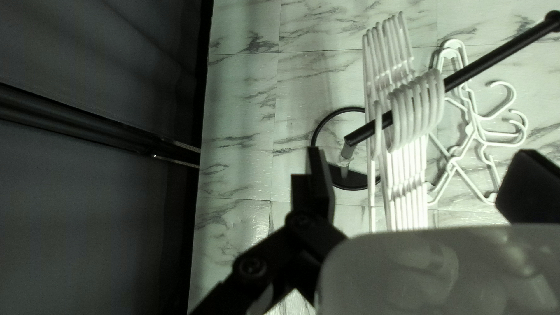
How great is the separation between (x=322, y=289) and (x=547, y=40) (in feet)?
2.349

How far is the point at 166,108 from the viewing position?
727mm

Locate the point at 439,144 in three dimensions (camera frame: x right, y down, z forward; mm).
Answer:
(284, -37, 577)

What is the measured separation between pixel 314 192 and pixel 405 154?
9.74 inches

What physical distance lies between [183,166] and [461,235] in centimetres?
80.4

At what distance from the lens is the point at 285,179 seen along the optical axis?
62.7cm

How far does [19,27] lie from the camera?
16.19 inches

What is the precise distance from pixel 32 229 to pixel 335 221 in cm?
46.9

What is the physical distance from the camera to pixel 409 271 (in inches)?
2.87

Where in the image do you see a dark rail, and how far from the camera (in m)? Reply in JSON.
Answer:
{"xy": [76, 123], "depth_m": 0.492}

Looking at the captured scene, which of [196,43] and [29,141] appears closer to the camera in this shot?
[29,141]

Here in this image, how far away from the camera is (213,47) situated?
0.694 metres

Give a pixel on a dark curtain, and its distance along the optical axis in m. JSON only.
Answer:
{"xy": [87, 216], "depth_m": 0.529}

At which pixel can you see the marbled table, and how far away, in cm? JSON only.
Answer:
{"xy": [239, 129], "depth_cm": 65.8}

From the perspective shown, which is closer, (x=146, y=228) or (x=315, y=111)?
(x=315, y=111)

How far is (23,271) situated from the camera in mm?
424

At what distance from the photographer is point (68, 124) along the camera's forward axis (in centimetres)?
48.1

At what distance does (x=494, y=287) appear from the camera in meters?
0.069

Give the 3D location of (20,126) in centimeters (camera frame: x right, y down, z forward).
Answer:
(-34.3, -5.1, 42.2)

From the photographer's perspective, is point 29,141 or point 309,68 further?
point 309,68
